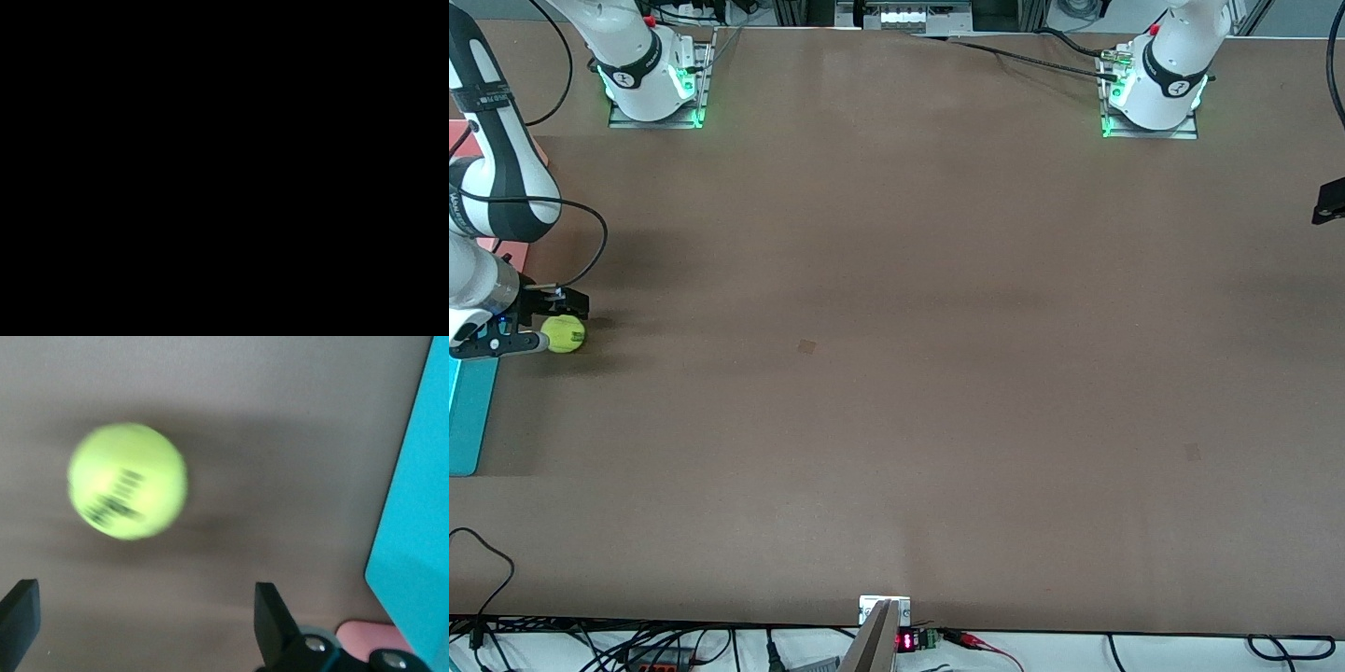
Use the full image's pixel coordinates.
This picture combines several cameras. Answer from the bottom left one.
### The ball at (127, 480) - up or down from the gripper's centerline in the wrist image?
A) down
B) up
B

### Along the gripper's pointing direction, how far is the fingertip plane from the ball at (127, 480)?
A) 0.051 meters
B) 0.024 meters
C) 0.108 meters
B

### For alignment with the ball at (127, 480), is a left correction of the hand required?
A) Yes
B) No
A

